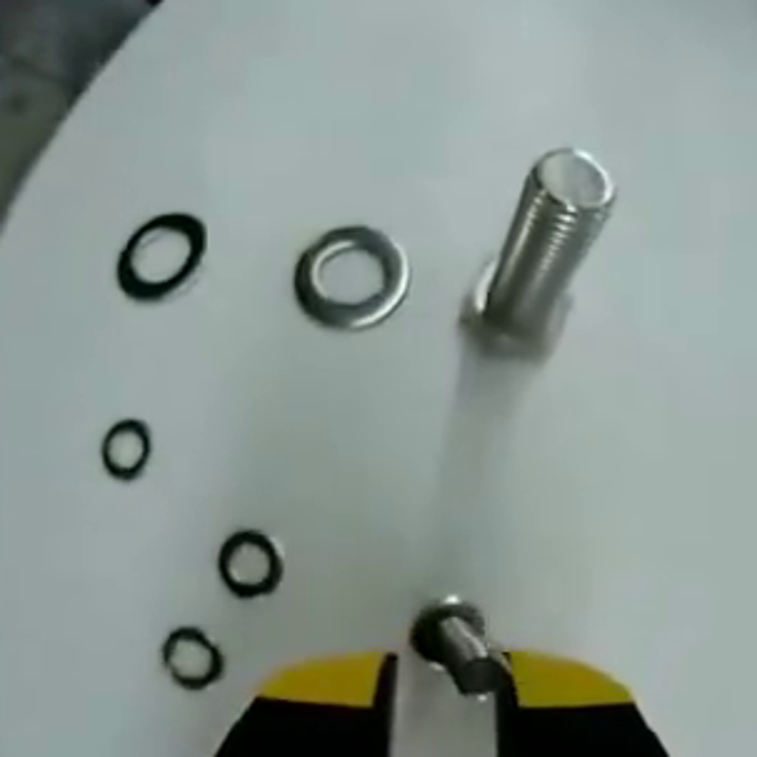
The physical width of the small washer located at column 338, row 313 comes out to 3.5 centimeters.
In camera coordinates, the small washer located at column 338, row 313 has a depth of 15.4 centimeters.
